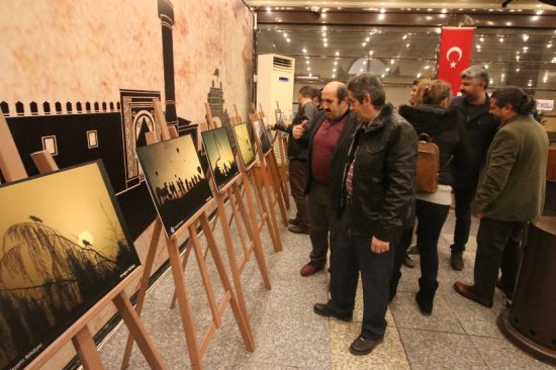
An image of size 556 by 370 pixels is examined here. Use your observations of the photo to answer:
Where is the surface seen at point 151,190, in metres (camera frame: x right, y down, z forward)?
(-0.48, 0.02, 1.29)

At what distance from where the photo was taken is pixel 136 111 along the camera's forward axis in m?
2.35

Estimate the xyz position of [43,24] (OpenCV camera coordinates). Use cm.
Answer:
(-110, -75, 158)

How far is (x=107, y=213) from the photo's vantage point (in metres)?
1.08

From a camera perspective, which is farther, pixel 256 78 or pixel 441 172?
pixel 256 78

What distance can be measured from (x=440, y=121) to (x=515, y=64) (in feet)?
18.6

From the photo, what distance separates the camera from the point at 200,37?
3.42 m

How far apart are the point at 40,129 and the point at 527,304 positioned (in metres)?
2.80

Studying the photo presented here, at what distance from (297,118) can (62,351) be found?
274 centimetres

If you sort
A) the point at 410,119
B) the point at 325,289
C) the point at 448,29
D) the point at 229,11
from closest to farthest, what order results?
the point at 410,119 < the point at 325,289 < the point at 229,11 < the point at 448,29

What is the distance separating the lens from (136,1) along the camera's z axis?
2.27 metres

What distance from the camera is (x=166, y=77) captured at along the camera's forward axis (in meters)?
2.76

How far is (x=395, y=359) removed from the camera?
1924 mm

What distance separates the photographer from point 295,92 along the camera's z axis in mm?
7346

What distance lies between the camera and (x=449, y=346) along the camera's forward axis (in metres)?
2.04

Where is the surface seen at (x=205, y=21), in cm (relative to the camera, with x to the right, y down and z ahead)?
(-77, -173, 355)

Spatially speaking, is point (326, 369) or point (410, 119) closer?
point (326, 369)

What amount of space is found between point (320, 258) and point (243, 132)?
4.05 ft

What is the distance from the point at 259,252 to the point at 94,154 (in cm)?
123

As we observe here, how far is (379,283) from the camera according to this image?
1.87 m

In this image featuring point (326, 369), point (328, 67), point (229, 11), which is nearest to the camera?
point (326, 369)

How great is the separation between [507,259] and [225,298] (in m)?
2.10
